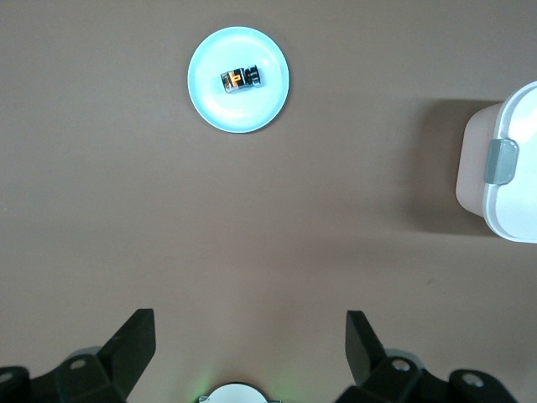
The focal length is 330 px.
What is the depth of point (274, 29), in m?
0.592
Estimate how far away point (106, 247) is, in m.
0.670
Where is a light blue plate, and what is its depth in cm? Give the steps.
Pixel: (233, 48)
Edges: (238, 27), (238, 133)
Size in the image = 133 - 27 = 106 px
Actual size ≈ 18.8 cm
Depth = focal length * actual size / size in the image = 330 * 18.8 / 106 = 58.5 cm
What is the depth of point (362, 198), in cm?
64.1
